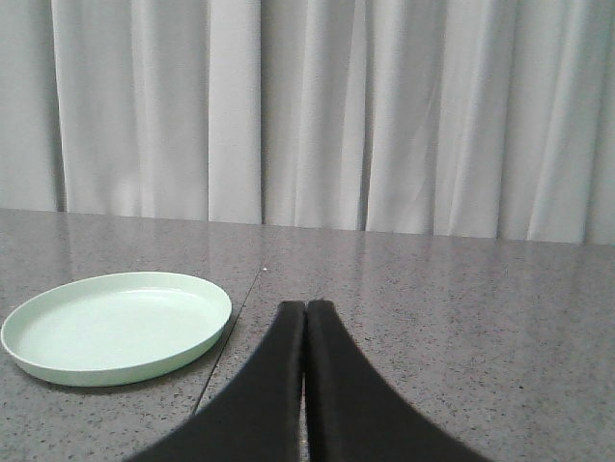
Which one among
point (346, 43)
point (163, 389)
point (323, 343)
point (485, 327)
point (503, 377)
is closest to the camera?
point (323, 343)

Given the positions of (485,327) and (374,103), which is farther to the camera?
(374,103)

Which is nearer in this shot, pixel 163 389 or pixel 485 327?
pixel 163 389

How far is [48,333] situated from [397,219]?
1.749 ft

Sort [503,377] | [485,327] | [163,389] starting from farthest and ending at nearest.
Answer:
[485,327] → [503,377] → [163,389]

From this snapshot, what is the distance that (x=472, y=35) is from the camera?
27.82 inches

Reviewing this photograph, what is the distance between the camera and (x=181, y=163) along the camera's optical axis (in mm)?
775

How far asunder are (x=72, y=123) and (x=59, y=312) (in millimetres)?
417

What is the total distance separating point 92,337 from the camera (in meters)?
0.421

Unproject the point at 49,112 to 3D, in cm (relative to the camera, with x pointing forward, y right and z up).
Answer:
(77.7, -42.0, 19.3)

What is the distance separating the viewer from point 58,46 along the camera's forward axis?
28.68 inches

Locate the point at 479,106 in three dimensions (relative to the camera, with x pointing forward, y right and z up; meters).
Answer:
(0.722, 0.260, 0.188)

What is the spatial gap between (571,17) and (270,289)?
0.578 m

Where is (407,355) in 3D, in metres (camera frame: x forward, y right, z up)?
(0.415, 0.086, -0.106)

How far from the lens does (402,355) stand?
0.414m

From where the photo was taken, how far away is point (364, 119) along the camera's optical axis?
0.758 meters

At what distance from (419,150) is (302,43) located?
0.249m

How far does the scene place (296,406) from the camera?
0.242 feet

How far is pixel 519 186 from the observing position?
0.770 m

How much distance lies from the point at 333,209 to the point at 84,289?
0.417 metres

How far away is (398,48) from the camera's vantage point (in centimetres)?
70.8

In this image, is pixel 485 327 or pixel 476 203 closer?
pixel 485 327

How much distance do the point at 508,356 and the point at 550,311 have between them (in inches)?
5.05
